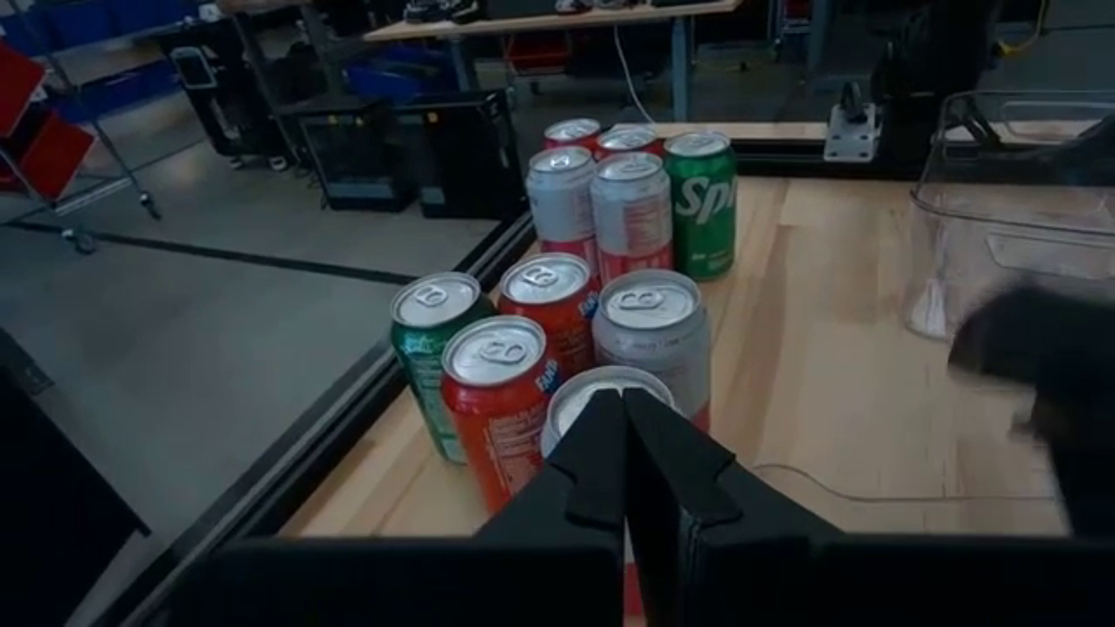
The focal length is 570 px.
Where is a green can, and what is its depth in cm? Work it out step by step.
Location: (699, 150)
Edge pixels: (697, 132), (710, 280)
Size in the image = sqrt((710 - 697)**2 + (280 - 132)**2) = 149 px
Real size ~ 13.0 cm
Distance = focal length * real size / size in the image = 570 * 13.0 / 149 = 49.7 cm
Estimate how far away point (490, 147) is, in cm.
255.6
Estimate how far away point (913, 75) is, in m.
0.547
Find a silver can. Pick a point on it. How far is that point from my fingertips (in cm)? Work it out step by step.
Where the fingertips would meet: at (613, 417), depth ~ 11.0 cm
Silver can: at (652, 333), depth ~ 28.6 cm
Forward = object depth - fingertip depth = 28.6 - 11.0 = 17.6 cm
Right of the fingertips ~ 3.6 cm
Down from the fingertips ~ -1.1 cm
Total distance = sqrt(forward**2 + right**2 + down**2) = sqrt(17.6**2 + 3.6**2 + (-1.1)**2) = 18.0 cm
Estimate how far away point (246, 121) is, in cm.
374.5
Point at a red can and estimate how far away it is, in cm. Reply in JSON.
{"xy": [500, 380], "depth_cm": 27.2}
